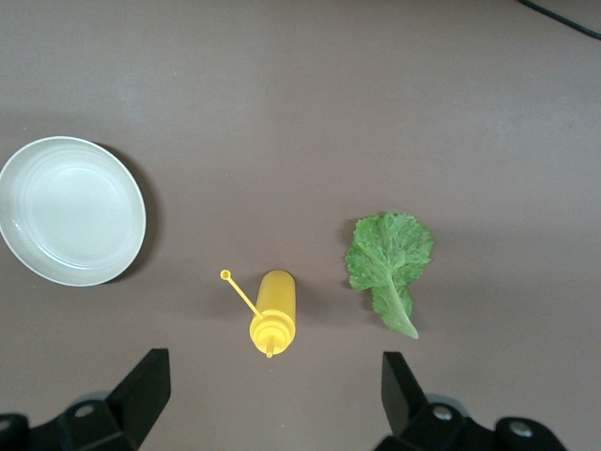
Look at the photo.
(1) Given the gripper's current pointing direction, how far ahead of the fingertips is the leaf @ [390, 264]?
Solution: About 12 in along the axis.
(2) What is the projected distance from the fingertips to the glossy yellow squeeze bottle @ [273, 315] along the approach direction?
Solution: Around 8 in forward.
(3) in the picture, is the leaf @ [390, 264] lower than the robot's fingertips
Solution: No.
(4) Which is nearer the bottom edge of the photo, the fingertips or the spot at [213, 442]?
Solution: The spot at [213, 442] is closer to the bottom edge than the fingertips.
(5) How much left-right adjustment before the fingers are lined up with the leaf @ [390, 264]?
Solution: Probably 5 in to the right.
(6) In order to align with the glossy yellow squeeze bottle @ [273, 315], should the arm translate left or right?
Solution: Left, that's it.
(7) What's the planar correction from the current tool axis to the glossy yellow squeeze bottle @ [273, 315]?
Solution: The gripper should go 1 in to the left and 2 in down.
